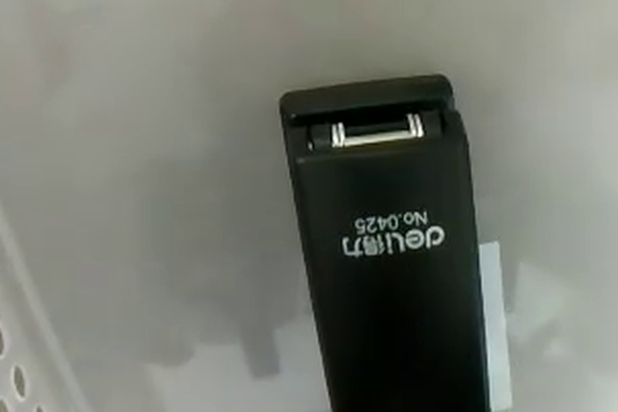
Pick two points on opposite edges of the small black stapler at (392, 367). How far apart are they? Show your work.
True span ≈ 3.1 cm
Edge pixels: (327, 378), (486, 352)
Span in the image = √((486 - 327)² + (378 - 352)²) = 161 px
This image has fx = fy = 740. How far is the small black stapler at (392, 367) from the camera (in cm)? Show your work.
Distance from the camera = focal length × true span / span in the image = 740 × 3.1 / 161 = 14.2 cm
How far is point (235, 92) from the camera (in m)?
0.141
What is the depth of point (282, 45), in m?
0.138
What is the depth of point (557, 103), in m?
0.156
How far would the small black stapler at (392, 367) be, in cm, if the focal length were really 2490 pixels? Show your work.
Distance from the camera = focal length × true span / span in the image = 2490 × 3.1 / 161 = 47.9 cm
